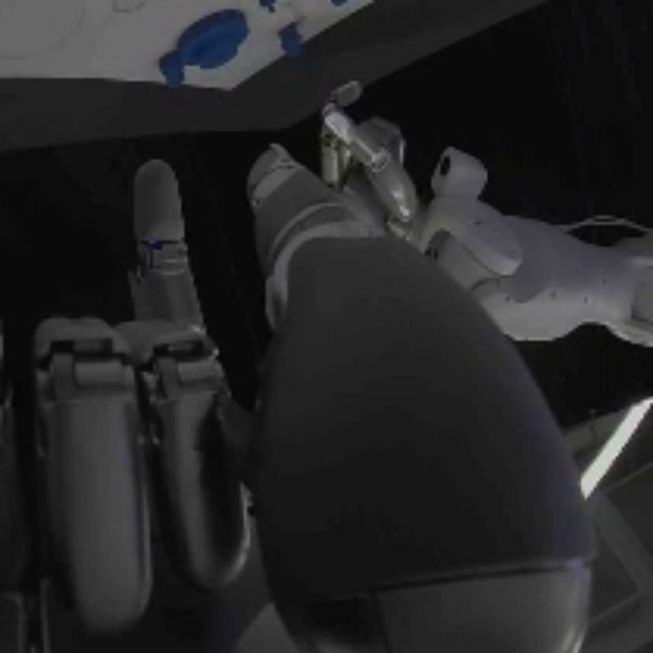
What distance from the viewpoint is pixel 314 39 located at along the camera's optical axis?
427mm

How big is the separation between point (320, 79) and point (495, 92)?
78.3cm

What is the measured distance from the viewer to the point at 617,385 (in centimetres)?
125.6

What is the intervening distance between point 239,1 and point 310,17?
0.355ft

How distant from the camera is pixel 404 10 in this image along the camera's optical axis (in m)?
0.443

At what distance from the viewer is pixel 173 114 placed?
1.490 ft

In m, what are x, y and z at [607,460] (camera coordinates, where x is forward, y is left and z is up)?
(1.662, -1.263, -0.492)

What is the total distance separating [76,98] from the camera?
0.291 meters

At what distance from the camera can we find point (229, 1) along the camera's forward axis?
26.7cm

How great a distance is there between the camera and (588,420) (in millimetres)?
1319

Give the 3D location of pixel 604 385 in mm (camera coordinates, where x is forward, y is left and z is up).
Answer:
(1273, -939, -173)

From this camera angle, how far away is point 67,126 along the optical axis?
33.0cm

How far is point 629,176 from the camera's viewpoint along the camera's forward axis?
3.654 ft

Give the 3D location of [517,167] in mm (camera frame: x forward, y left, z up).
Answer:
(1181, -586, 369)
